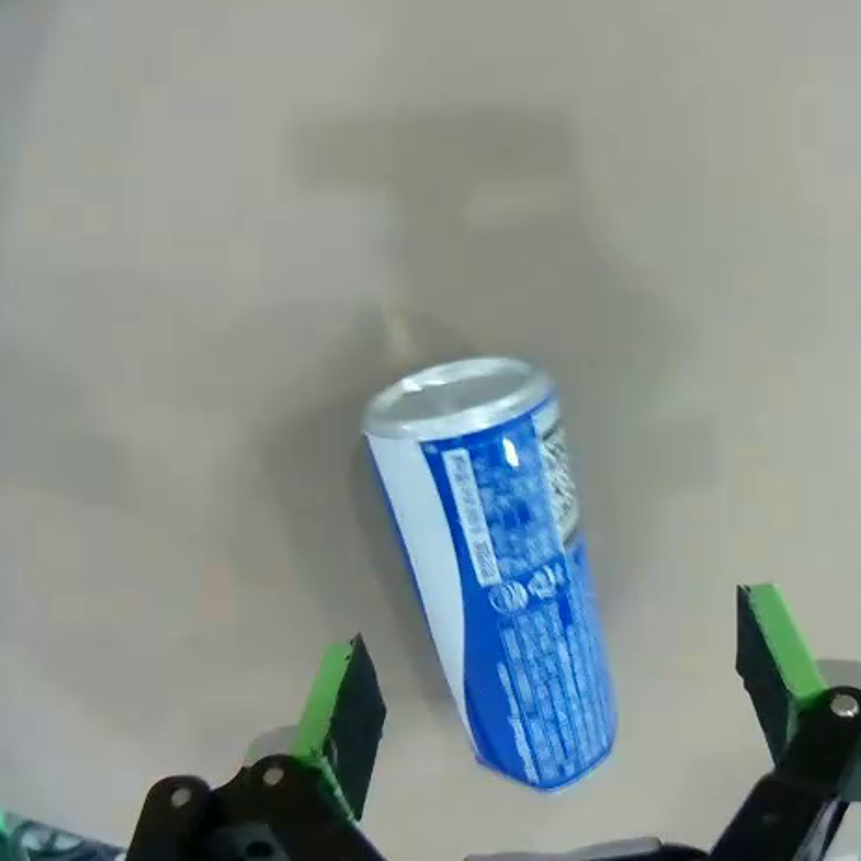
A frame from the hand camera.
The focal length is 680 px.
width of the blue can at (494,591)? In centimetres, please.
4.9 cm.
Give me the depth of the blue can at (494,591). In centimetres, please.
17.5 cm.
